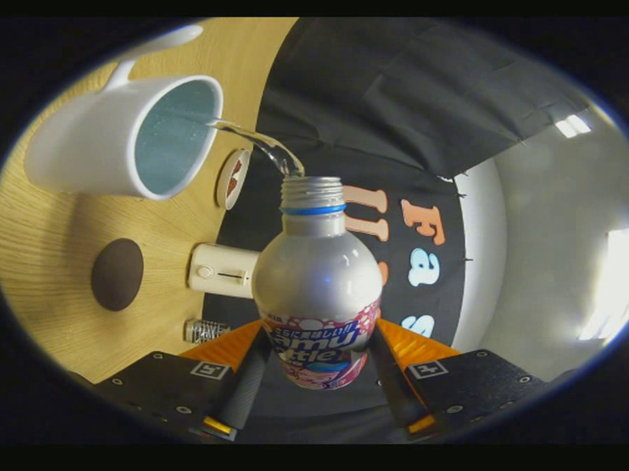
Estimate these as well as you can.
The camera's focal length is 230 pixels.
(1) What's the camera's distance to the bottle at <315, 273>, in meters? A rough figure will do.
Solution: That's 0.09 m.
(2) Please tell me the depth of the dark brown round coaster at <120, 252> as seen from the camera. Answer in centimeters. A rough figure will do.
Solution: The camera is 18 cm from the dark brown round coaster at <120, 252>.
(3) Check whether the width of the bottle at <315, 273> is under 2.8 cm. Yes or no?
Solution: no
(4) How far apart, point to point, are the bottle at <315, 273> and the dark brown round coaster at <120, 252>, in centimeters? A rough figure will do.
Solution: Close to 22 cm.
